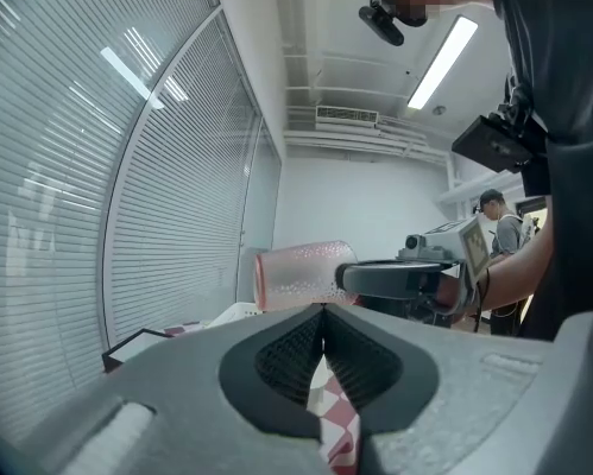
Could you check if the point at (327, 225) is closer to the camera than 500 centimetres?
yes
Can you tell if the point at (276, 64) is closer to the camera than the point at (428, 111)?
yes
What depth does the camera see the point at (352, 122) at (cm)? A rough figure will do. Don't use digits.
two hundred twelve centimetres
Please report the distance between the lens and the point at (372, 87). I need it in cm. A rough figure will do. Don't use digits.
one hundred eighty-eight centimetres
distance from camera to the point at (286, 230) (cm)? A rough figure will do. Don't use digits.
two hundred eighty centimetres
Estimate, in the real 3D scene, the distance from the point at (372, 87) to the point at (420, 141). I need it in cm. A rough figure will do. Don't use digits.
one hundred fourteen centimetres
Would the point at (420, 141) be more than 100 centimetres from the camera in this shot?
yes
